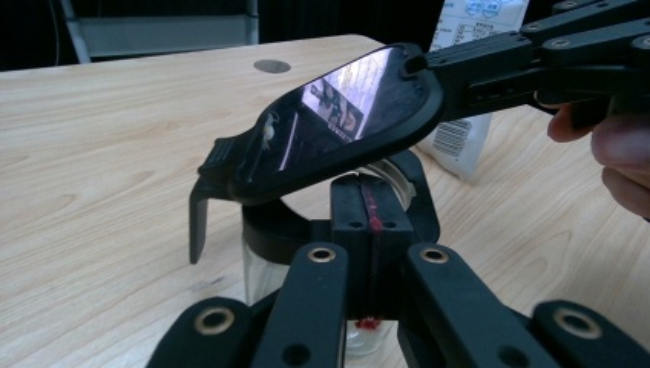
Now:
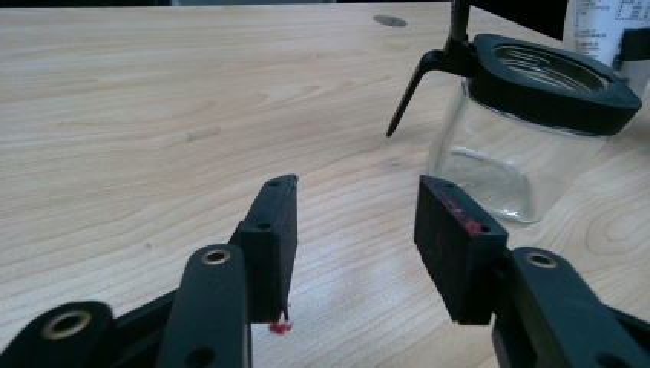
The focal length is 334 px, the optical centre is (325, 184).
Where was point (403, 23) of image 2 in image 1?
[287, 68]
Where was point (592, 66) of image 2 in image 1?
[401, 166]
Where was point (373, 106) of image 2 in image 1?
hidden
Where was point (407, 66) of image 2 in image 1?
hidden
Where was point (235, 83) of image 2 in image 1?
[37, 183]
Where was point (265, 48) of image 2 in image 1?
[103, 122]
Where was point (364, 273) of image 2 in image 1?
out of view
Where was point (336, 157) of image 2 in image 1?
[139, 283]
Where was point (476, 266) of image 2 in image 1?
on the gripper
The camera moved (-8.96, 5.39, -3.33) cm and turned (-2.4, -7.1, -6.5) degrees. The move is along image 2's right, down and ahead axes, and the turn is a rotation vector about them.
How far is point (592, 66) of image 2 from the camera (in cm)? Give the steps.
Match in image 1: (401, 166)
Lens distortion: small
With the camera's turn undone = (401, 166) rotated by (2.4, 7.1, 6.5) degrees = (449, 162)
Parallax in x = 449 - 592 = -143 px
Pixels from centre = 449 - 325 = 124 px
Depth = (focal length · move right - pixels from centre · move ahead) / parallax = (334 · (-8.96) - 124 · (-3.33)) / (-143) = (-2992.64 - (-412.92)) / (-143) = -2579.72 / (-143) = 18.0 cm
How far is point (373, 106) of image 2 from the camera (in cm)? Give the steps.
Match in image 1: hidden, so can't triangulate
Depth ≈ 28.3 cm
